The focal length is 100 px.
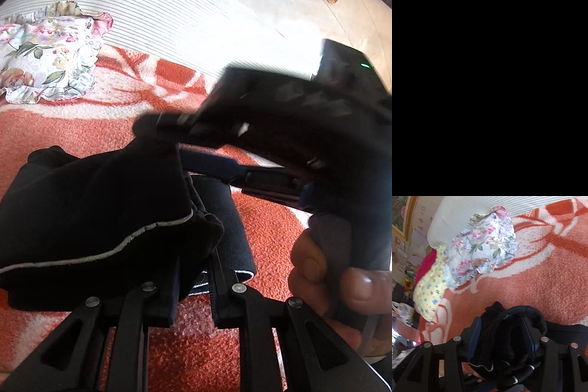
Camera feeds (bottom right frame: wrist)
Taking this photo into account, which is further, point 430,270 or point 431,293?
point 430,270

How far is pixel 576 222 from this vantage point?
179mm

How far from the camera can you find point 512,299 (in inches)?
10.08

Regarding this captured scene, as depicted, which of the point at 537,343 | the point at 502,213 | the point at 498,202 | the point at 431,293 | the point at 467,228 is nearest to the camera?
the point at 537,343

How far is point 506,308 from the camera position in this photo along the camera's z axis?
0.26m

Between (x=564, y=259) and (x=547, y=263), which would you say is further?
(x=547, y=263)

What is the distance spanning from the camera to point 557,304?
16.0 centimetres

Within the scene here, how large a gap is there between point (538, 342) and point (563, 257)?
0.695 feet

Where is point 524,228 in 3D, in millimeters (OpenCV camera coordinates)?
(143, -283, 368)

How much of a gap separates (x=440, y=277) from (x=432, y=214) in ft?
2.13

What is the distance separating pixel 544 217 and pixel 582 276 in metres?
0.31

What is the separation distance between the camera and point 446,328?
45.1cm

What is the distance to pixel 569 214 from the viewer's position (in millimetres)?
216

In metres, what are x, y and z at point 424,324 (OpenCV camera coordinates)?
(-0.531, 0.242, 0.688)

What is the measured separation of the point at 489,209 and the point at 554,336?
49.8 centimetres

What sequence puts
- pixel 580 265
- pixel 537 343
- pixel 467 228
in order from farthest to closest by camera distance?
pixel 467 228
pixel 580 265
pixel 537 343

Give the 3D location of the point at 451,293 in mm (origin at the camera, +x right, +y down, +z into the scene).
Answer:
(-227, -3, 585)

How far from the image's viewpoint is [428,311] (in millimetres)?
584

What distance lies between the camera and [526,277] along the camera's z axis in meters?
0.25

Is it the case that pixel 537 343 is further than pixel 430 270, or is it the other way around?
pixel 430 270

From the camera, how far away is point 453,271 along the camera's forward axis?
537mm

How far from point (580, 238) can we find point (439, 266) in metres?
0.76

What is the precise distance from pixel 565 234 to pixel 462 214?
0.46 m
